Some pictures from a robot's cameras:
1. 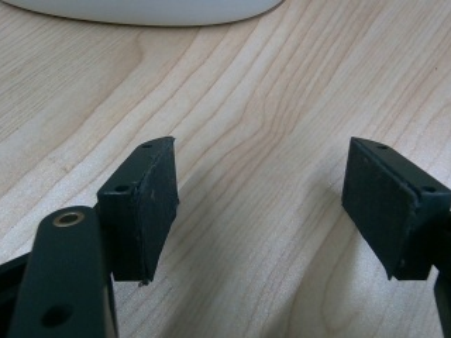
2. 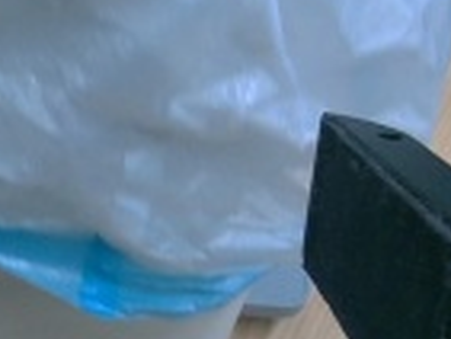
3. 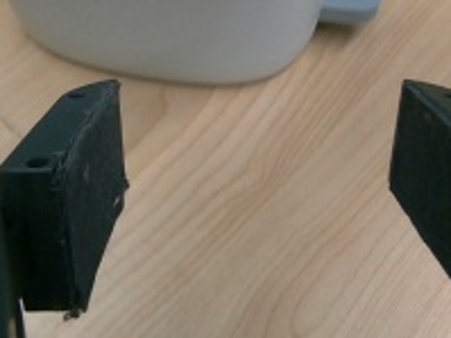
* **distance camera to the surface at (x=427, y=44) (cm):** 28.6
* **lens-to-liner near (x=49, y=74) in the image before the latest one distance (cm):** 14.0
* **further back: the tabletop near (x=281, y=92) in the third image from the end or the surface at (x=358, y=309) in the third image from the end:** tabletop near (x=281, y=92) in the third image from the end
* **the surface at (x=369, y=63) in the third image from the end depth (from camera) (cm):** 13.4
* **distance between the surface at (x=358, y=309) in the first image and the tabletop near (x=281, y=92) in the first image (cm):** 8.6
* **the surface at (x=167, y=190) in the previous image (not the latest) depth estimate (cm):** 15.6
